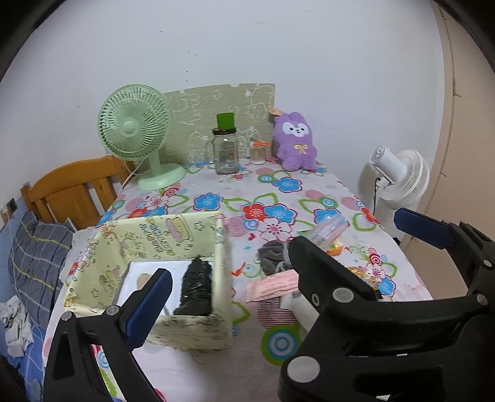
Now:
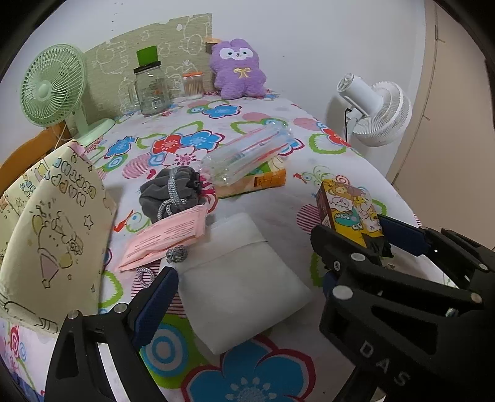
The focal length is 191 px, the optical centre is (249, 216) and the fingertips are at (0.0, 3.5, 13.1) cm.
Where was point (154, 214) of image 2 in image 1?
[272, 268]
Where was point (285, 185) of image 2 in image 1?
[340, 254]
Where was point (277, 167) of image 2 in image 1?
[338, 244]
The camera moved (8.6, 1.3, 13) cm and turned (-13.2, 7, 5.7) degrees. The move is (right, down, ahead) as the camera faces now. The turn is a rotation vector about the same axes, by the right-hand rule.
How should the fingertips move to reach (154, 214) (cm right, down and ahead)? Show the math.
In image 1: (272, 268)
Lens distortion: too large to triangulate
Depth ≈ 15.0 cm
Right of the camera ≈ -8.2 cm
Down from the camera ≈ -0.2 cm
From the fingertips = (right, down, depth) − fingertips = (-8.2, -0.2, 15.0) − (0.0, 3.5, 13.1) = (-8.2, -3.7, 1.9) cm
Between the fingers? no
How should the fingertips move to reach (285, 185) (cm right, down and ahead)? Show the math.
In image 1: (340, 254)
Lens distortion: too large to triangulate
Depth ≈ 19.6 cm
Right of the camera = (x − centre x) × depth / focal length = (285 − 249) × 19.6 / 191 = 3.7 cm
Down from the camera = (y − centre y) × depth / focal length = (185 − 216) × 19.6 / 191 = -3.2 cm
From the fingertips = (right, down, depth) − fingertips = (3.7, -3.2, 19.6) − (0.0, 3.5, 13.1) = (3.7, -6.7, 6.5) cm
Between the fingers? no
